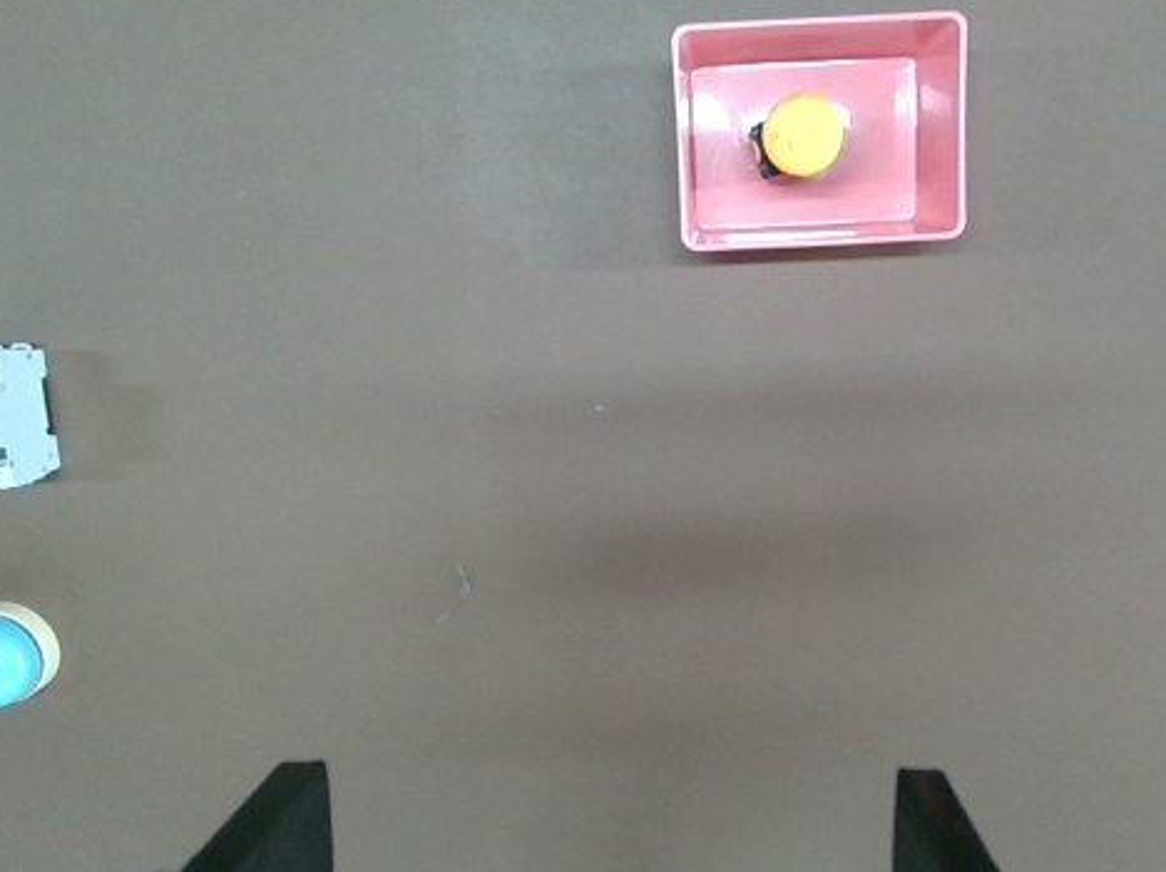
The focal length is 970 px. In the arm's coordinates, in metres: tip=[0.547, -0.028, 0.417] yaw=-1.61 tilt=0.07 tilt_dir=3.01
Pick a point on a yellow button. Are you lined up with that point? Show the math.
Yellow button: pixel (804, 130)
Spot straight below the gripper: (664, 410)
Gap right in the image: about 0.070 m
Gap up in the image: about 0.150 m
Image right, in the arm's axes = (cos(yaw), sin(yaw)) = (cos(-1.61), sin(-1.61)) = (-0.039, -0.999)
Image up, in the arm's axes = (-sin(yaw), cos(yaw)) = (0.999, -0.039)
Move = gap right * image right + gap up * image up = 0.070 * (-0.039, -0.999) + 0.150 * (0.999, -0.039) = (0.147, -0.076) m
New position = tip + move = (0.547, -0.028) + (0.147, -0.076) = (0.694, -0.104) m
Distance to move = sqrt(0.147^2 + (-0.076)^2) = 0.165 m
Lined up (within 0.02 m)? 0.165 >= 0.02, so no
